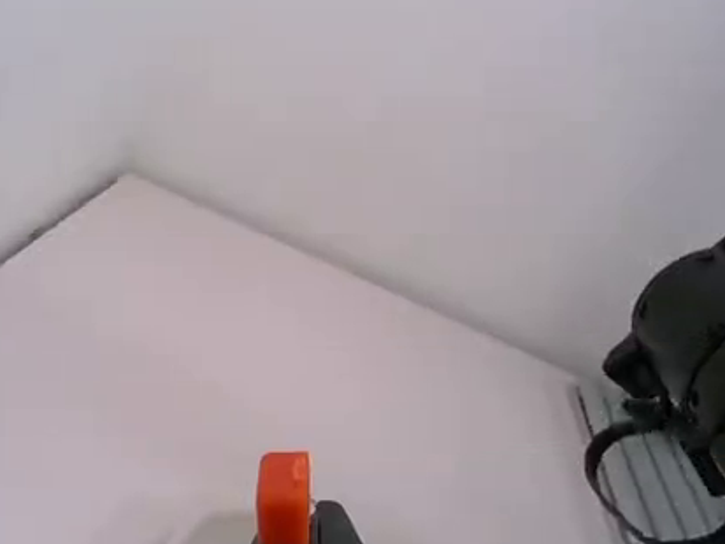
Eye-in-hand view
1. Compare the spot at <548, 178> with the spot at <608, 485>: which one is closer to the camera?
spot at <608, 485>
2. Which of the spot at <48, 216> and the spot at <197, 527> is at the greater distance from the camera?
spot at <48, 216>
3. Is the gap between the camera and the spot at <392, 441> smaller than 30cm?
No
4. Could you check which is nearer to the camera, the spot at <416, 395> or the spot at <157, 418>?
spot at <157, 418>
